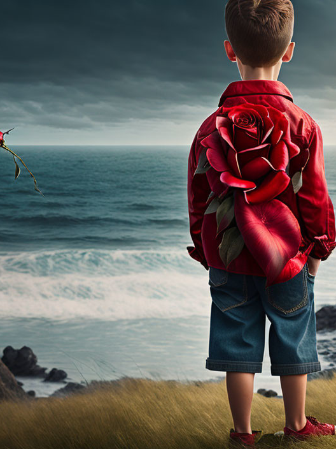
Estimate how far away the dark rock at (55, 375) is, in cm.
689.6
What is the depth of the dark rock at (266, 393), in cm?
535.2
